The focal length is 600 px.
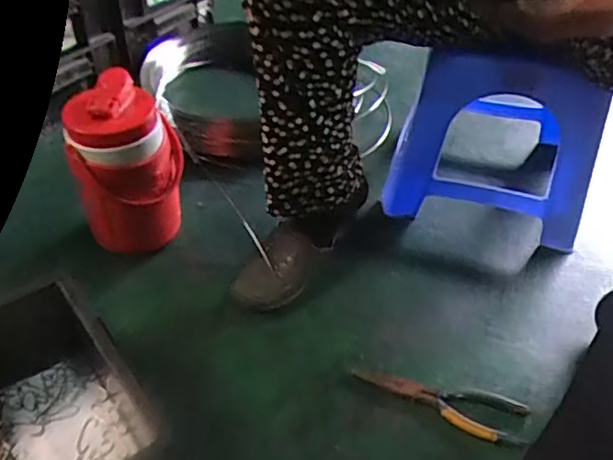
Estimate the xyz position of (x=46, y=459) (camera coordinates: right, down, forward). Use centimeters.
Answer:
(-26.3, 23.2, 60.3)

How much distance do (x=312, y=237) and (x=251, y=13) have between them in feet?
1.052

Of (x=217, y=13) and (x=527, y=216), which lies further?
(x=217, y=13)

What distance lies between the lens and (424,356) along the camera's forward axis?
0.702 m

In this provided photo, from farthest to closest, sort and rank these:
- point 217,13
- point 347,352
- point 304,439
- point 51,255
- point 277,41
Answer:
point 217,13, point 51,255, point 347,352, point 304,439, point 277,41

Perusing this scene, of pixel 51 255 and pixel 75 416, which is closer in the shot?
pixel 75 416

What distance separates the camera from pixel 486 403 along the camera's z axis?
649 mm

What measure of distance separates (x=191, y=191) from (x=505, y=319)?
487 millimetres

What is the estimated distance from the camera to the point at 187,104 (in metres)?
1.133

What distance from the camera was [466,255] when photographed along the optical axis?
83.3cm

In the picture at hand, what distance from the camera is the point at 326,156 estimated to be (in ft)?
2.318

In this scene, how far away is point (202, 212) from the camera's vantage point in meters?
0.887

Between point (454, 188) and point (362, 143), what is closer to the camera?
point (454, 188)

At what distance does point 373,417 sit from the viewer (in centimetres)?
65.4

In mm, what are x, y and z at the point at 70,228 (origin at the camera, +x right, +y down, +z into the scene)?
(-313, -2, 790)

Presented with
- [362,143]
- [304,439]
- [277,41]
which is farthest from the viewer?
[362,143]

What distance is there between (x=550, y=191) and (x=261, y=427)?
47.6 centimetres

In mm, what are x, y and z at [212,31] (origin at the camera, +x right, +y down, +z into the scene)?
(-192, -406, 1221)

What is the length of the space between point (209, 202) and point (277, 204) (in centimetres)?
21.1

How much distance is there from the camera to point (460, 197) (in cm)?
83.2

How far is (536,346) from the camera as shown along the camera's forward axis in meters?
0.717

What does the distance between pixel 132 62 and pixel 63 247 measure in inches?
18.17

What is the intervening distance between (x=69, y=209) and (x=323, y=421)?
42.9 cm
